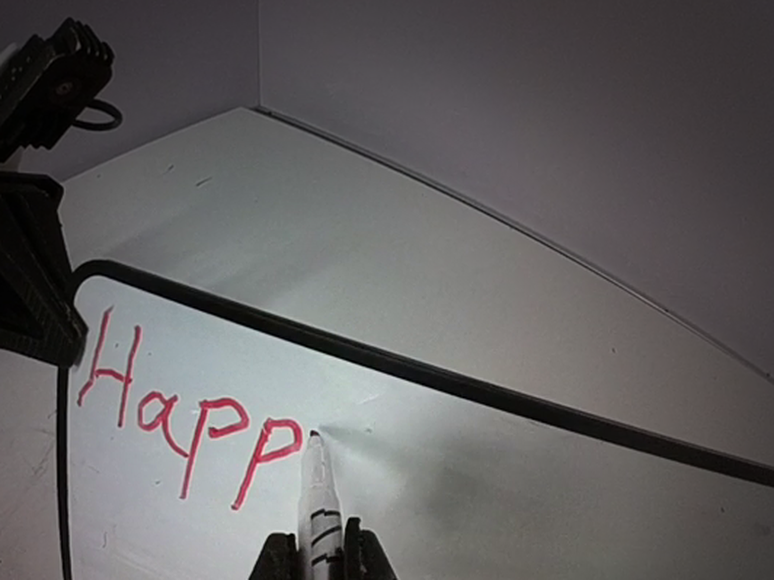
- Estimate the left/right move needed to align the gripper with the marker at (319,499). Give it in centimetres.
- 0.2 cm to the left
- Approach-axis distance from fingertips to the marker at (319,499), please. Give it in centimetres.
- 1.7 cm
